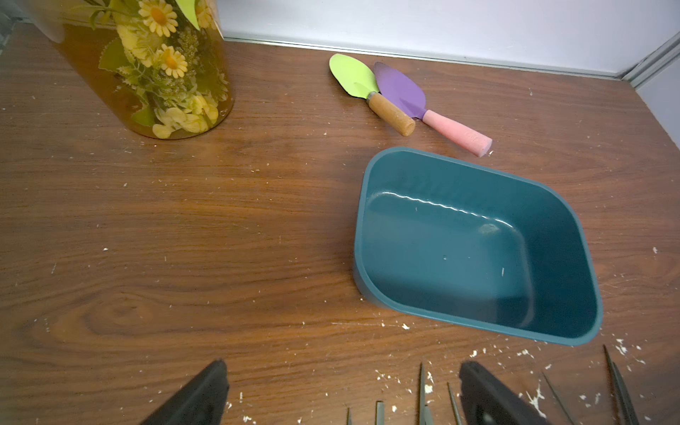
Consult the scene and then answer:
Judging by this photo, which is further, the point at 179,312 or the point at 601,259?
the point at 601,259

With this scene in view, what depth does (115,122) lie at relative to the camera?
293 mm

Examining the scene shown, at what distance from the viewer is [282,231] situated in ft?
0.899

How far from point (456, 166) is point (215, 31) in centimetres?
28.8

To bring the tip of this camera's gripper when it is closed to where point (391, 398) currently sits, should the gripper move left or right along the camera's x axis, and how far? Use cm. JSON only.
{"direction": "right", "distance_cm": 4.9}

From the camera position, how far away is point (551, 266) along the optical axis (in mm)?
278

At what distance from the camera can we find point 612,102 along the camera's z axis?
0.497m

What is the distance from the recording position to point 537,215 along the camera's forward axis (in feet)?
0.937

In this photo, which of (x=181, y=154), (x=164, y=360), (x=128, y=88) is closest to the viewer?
(x=164, y=360)

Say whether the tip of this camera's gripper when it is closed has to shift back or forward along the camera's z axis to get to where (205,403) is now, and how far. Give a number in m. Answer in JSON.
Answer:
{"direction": "back", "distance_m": 0.018}

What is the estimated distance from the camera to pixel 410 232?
0.295 meters

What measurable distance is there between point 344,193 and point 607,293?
1.214ft

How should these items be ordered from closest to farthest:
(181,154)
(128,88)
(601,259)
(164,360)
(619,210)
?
(164,360) < (128,88) < (181,154) < (601,259) < (619,210)

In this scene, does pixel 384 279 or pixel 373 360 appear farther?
pixel 384 279

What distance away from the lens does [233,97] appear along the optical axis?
12.88 inches

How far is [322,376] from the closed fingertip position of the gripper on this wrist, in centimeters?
15.5

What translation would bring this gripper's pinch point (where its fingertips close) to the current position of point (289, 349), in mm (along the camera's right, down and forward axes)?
(-49, 56, 136)

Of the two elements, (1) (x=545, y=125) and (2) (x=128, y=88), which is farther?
(1) (x=545, y=125)

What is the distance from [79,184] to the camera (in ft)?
0.846

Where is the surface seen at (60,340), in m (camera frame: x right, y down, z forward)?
(-0.242, 0.088, 0.205)

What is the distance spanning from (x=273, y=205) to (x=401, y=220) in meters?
0.158

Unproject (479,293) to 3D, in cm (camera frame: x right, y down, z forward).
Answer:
(16.3, 6.8, 27.9)

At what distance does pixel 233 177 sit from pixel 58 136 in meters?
0.199

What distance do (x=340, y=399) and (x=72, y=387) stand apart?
0.225m

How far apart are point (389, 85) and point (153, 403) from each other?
0.463 m

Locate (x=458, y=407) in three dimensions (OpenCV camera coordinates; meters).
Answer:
(0.117, 0.163, 0.236)

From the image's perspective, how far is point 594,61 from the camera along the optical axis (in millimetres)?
503
